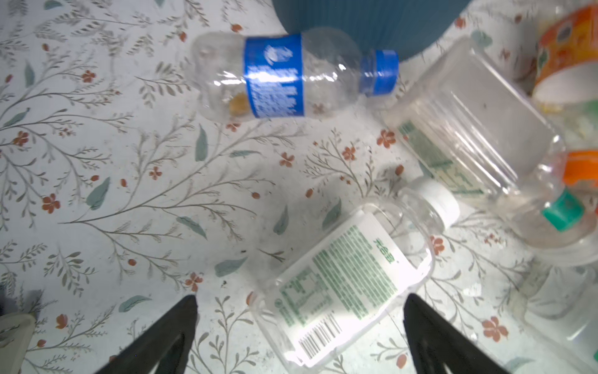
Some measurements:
1. Which way does the white cap at [441, 207] travel if it's shoved inward, toward the photo's middle, left or right?
A. left
B. right
A. left
2. Suppose the blue-labelled bottle at [306, 74] is pushed on its left side, camera view. Does it slide toward the white cap at [441, 207]?
A. no
B. yes
B. yes
